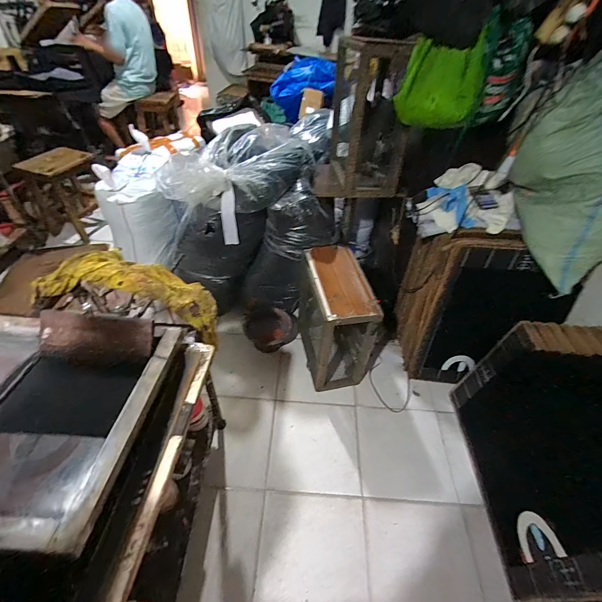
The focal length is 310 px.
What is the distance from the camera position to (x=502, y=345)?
4.433 feet

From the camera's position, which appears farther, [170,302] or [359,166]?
[359,166]

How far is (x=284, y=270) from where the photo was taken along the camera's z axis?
1.730m

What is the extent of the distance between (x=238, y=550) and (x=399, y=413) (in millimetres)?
876

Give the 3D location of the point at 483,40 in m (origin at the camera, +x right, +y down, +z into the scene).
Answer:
(0.546, -0.782, 0.942)

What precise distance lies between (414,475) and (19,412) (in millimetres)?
1413

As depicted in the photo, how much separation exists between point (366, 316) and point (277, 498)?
827 millimetres

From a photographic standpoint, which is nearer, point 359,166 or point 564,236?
point 564,236

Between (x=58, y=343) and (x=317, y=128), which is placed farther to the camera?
(x=317, y=128)

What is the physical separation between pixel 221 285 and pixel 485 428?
1.549 m

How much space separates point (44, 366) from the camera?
0.743 meters

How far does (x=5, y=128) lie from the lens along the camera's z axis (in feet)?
6.627

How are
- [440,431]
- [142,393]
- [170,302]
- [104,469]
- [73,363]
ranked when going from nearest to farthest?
1. [104,469]
2. [142,393]
3. [73,363]
4. [170,302]
5. [440,431]

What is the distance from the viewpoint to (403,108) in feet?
3.923

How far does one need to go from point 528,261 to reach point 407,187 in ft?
1.961

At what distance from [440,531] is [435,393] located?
62.0cm

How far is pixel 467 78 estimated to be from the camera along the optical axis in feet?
3.210

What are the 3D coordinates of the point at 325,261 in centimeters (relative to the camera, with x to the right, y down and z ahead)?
(12.0, -18.9, 151.3)

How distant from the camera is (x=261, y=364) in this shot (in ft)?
5.625

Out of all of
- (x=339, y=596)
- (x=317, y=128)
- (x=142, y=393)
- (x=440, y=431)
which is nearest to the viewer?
(x=142, y=393)

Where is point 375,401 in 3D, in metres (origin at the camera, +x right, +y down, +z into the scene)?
(0.395, 0.530, 1.655)

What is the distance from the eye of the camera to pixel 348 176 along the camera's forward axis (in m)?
1.501

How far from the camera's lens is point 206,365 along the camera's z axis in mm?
855
